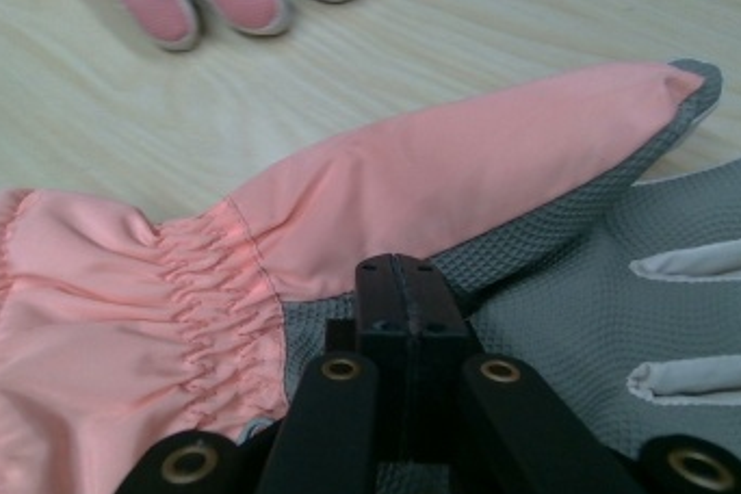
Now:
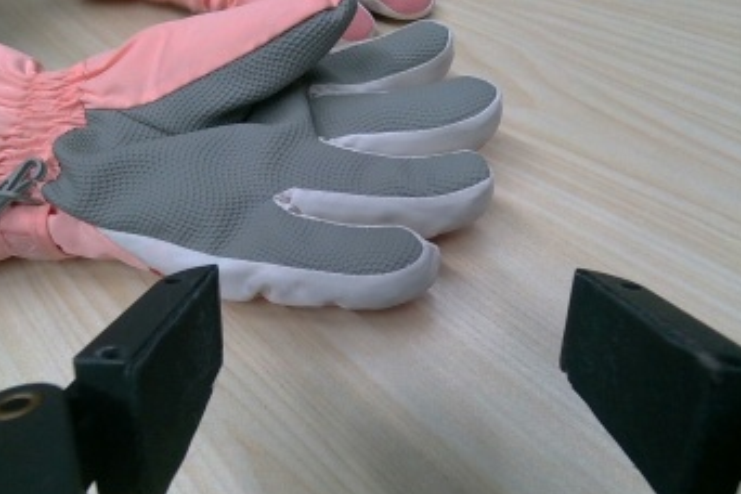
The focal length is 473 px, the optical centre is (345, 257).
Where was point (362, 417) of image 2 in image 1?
out of view
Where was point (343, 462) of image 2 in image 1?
out of view
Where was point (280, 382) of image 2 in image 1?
out of view
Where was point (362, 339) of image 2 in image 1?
out of view
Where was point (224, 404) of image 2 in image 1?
out of view
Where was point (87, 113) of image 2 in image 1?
moved
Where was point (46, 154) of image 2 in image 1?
moved
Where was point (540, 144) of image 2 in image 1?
hidden
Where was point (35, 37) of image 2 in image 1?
out of view
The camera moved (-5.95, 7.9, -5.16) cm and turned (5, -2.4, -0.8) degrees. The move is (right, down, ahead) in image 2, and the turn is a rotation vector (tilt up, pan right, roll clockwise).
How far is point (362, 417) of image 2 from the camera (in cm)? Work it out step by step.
Match in image 1: out of view, so can't triangulate
Depth by eye ≈ 13.9 cm
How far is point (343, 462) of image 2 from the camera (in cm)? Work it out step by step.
Match in image 1: out of view, so can't triangulate
Depth by eye ≈ 13.3 cm
